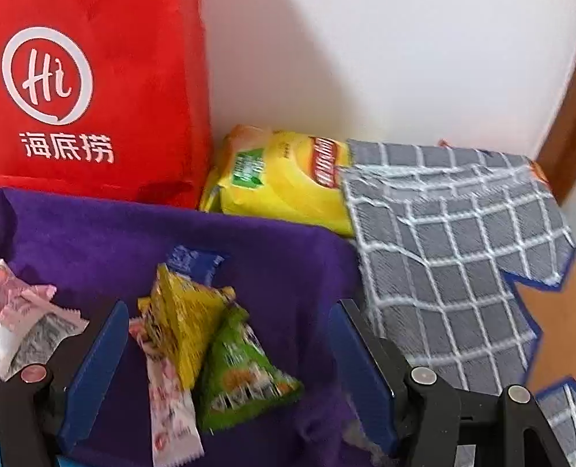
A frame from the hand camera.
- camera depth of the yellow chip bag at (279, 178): 31.4 centimetres
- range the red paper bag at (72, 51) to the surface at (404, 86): 32.6 centimetres
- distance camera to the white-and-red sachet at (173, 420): 17.0 centimetres
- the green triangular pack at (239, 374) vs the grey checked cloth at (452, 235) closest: The green triangular pack
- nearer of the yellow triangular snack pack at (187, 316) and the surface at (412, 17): The yellow triangular snack pack at (187, 316)
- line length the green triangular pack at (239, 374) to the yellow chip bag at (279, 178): 17.8 centimetres
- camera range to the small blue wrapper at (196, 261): 27.5 centimetres
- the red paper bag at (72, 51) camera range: 18.2 centimetres
